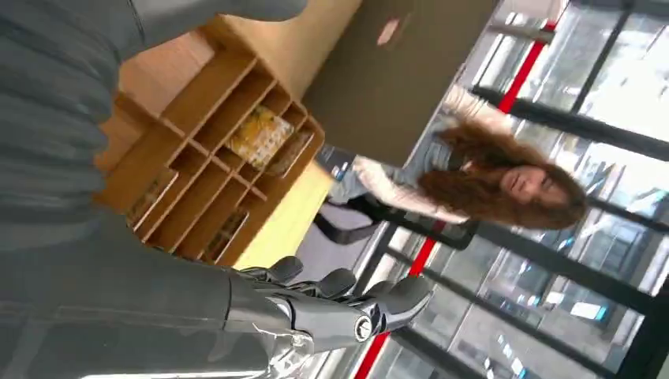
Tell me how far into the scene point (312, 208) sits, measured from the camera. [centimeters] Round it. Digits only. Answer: 73
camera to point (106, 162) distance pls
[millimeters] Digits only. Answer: 303
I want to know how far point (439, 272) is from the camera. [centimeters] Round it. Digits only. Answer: 311
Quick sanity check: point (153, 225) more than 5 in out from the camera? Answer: yes
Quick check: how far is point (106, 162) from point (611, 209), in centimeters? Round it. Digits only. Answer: 266
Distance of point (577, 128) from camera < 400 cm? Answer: yes
